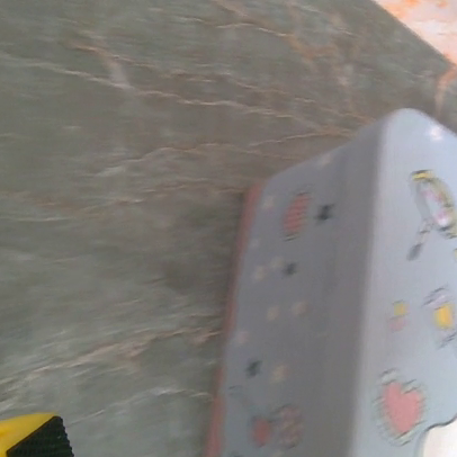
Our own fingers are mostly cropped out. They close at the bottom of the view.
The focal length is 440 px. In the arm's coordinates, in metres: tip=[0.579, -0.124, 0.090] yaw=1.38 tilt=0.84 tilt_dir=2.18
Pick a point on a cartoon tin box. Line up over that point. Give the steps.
Cartoon tin box: at (422, 301)
Spot straight below the gripper: (161, 394)
Gap right in the image ≈ 0.041 m
Gap up in the image ≈ 0.028 m
Image right, in the arm's axes = (cos(yaw), sin(yaw)) = (cos(1.38), sin(1.38)) = (0.190, 0.982)
Image up, in the arm's axes = (-sin(yaw), cos(yaw)) = (-0.982, 0.190)
Move = gap right · image right + gap up · image up = 0.041 · (0.190, 0.982) + 0.028 · (-0.982, 0.190) = (-0.020, 0.046) m
Goal = tip + move = (0.579, -0.124) + (-0.020, 0.046) = (0.559, -0.078) m
Length of the move = √((-0.020)² + 0.046²) = 0.050 m
Lined up before the move (within 0.02 m)? 0.050 ≥ 0.02, so no
